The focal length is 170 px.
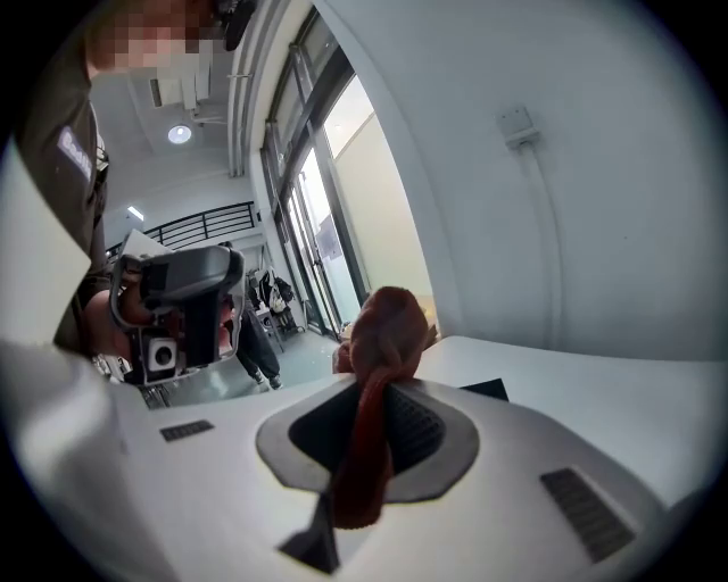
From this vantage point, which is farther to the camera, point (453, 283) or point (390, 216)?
point (390, 216)

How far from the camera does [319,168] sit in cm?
132.2

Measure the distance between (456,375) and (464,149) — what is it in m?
0.543

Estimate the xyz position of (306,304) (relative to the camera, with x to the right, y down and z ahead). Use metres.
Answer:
(-1.191, 0.281, 3.270)

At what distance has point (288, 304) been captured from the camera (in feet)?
10.639

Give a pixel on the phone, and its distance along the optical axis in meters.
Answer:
(490, 388), 0.154 meters

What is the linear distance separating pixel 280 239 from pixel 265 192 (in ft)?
3.942

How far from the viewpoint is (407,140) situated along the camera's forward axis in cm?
42.8

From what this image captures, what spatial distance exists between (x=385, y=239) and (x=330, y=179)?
781 millimetres

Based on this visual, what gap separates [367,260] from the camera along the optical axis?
4.459 ft

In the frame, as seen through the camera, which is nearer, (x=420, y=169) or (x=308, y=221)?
(x=420, y=169)

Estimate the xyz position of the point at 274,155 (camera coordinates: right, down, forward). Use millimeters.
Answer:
(-1706, -2498, 2463)

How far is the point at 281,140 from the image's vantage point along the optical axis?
6.979 ft

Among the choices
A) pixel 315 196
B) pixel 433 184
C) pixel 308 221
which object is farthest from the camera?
pixel 308 221

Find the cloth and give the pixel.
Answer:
[388, 334]

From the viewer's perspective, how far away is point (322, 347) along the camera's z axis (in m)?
2.350

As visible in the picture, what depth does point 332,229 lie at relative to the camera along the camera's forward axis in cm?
153.7

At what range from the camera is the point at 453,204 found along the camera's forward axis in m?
0.413

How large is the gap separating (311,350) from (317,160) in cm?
234.1
